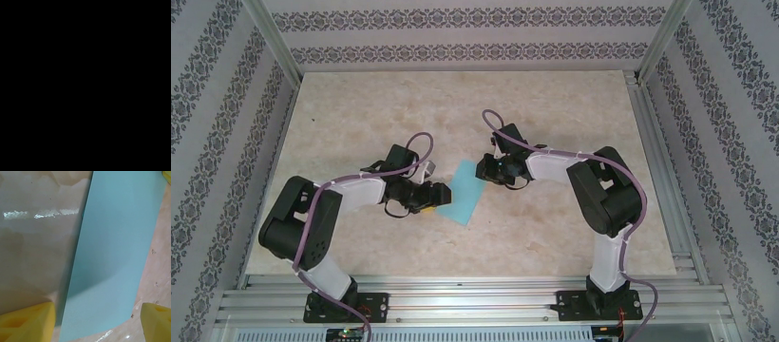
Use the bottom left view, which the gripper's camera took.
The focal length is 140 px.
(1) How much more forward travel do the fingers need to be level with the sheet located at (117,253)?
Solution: 45mm or so.
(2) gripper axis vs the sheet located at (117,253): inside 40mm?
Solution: yep
